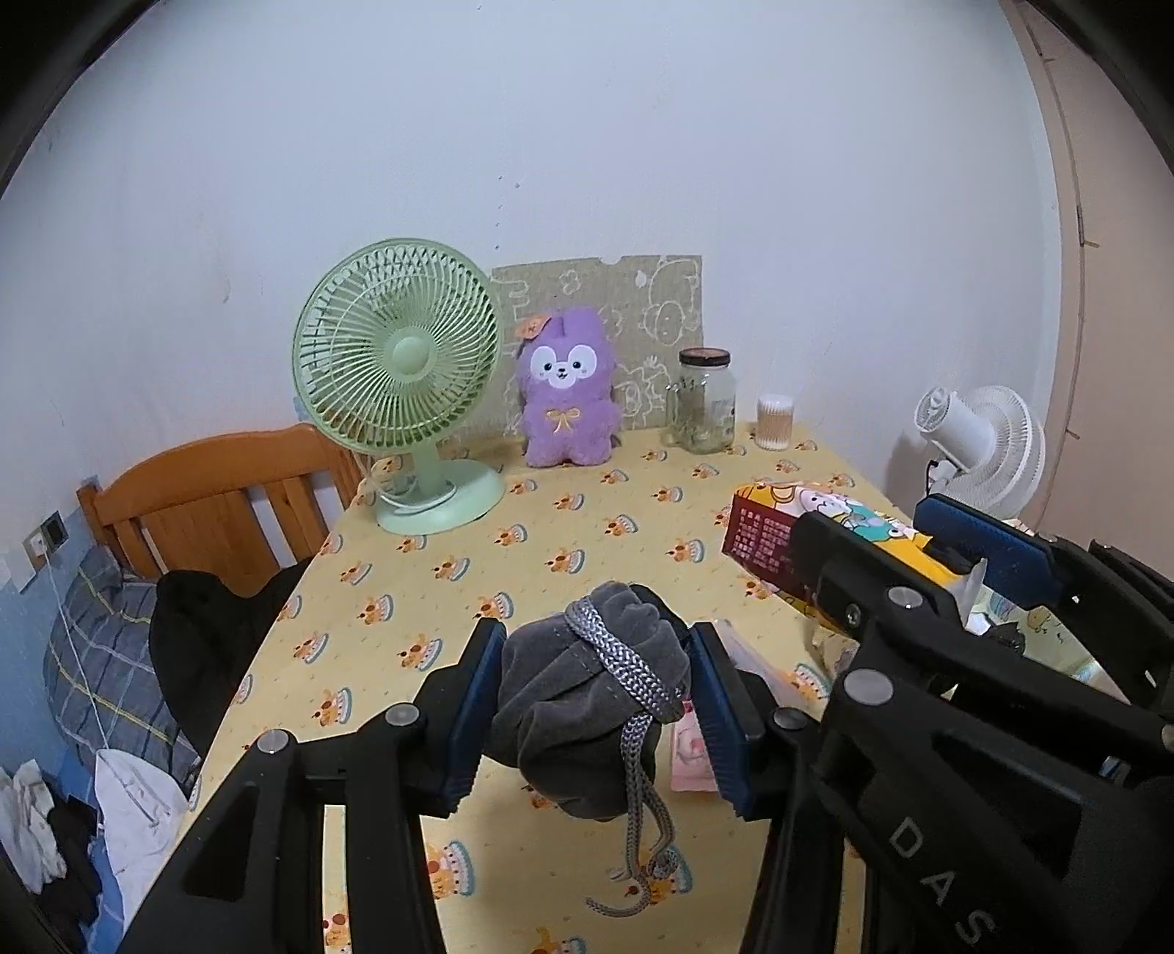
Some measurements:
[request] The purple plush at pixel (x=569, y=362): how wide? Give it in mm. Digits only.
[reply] 127
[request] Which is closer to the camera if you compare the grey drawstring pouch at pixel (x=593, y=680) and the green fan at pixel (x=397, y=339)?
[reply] grey drawstring pouch
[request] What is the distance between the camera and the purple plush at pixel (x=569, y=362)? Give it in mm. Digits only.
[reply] 588
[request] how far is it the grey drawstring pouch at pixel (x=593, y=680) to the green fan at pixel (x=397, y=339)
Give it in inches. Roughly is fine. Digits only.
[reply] 14
